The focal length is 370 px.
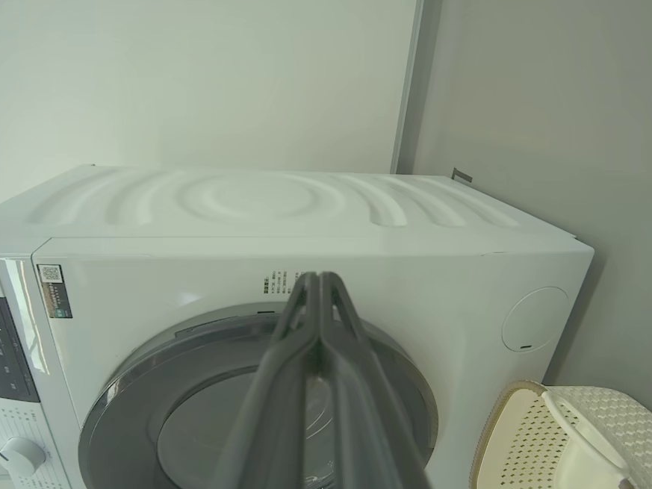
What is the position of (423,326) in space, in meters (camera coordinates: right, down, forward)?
(0.122, 0.103, 0.449)

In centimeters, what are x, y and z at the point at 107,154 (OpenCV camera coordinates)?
(-53.3, -22.1, 87.3)

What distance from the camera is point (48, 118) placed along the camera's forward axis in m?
0.83

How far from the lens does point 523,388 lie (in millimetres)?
436

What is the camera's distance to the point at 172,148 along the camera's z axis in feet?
2.96

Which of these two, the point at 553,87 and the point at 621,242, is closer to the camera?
the point at 621,242

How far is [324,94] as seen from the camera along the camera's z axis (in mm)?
918

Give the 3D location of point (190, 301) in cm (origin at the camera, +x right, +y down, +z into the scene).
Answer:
(-15.4, 6.6, 40.0)

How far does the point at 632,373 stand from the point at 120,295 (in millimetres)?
614

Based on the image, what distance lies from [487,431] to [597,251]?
29.2 centimetres

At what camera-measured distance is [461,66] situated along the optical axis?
909mm

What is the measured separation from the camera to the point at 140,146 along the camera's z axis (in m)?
0.88

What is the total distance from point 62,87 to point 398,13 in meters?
0.79

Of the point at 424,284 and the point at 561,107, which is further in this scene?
the point at 561,107

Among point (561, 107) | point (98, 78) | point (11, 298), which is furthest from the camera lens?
point (98, 78)

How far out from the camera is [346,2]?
2.816 ft

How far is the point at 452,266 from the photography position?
1.403ft

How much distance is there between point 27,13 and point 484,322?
1068mm

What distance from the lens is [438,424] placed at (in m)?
0.51

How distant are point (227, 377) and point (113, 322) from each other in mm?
152

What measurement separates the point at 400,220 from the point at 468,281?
130mm

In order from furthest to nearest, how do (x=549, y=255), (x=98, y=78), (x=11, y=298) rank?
(x=98, y=78) > (x=549, y=255) > (x=11, y=298)

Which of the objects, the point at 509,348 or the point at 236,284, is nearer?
the point at 236,284
